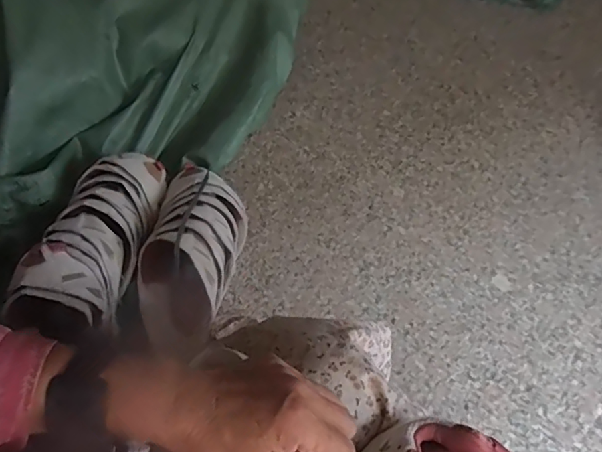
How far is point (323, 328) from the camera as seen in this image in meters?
0.440

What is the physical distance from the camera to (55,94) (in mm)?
849

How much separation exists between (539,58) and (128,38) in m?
0.998

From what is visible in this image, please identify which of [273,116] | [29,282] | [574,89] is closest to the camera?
[29,282]

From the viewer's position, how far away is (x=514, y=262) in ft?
3.212

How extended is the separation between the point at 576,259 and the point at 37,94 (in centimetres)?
105.8

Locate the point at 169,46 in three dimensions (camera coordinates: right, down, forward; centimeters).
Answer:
(-26.9, -36.6, 96.7)

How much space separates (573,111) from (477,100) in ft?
0.721

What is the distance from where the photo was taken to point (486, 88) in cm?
121.6

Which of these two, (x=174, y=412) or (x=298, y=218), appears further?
(x=298, y=218)

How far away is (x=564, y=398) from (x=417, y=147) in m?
0.545

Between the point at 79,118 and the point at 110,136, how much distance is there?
6.5 cm

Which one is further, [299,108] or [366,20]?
[366,20]

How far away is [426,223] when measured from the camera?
996 mm

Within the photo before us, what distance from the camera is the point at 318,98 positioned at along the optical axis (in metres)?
1.137

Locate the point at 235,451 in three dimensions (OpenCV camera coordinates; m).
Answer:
(-0.039, 0.132, 0.281)

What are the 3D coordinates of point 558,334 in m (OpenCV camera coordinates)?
(0.449, 0.191, 0.912)

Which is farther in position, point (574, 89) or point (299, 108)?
point (574, 89)

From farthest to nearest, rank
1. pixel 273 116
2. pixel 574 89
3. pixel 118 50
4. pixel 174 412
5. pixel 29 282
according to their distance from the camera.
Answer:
1. pixel 574 89
2. pixel 273 116
3. pixel 118 50
4. pixel 29 282
5. pixel 174 412

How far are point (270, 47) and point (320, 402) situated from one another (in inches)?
33.33

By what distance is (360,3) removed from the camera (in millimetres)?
1325

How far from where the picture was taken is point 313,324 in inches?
17.65

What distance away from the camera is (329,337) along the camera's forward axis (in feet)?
1.382
